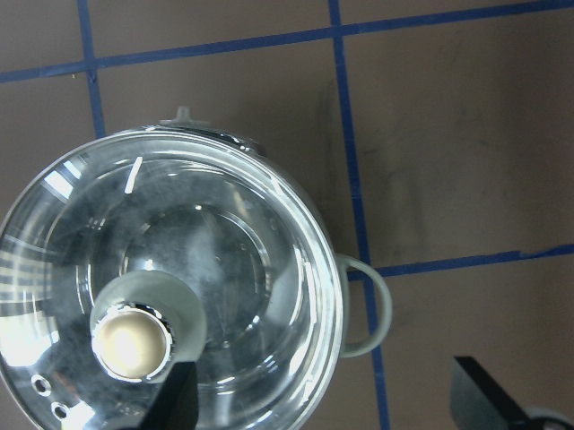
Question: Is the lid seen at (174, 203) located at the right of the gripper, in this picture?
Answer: no

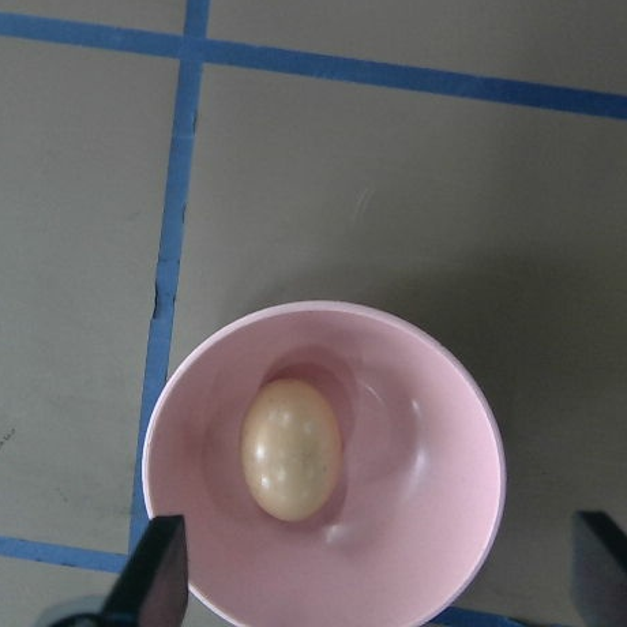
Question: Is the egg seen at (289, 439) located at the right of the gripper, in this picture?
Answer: no

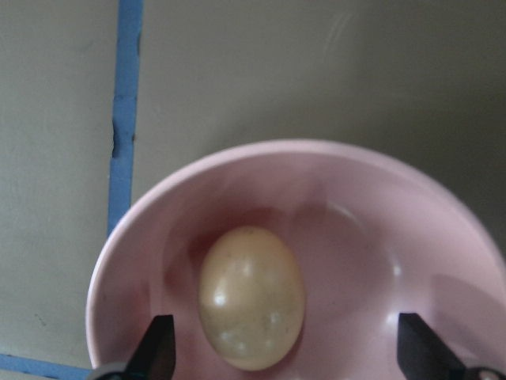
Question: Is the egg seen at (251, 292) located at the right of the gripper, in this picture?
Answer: no

